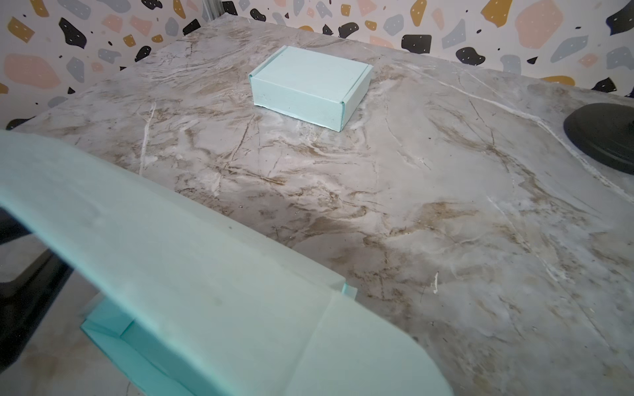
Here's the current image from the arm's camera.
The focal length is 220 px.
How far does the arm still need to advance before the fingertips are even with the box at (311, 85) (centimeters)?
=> 27.4 cm from the fingertips.
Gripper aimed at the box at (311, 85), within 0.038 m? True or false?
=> false
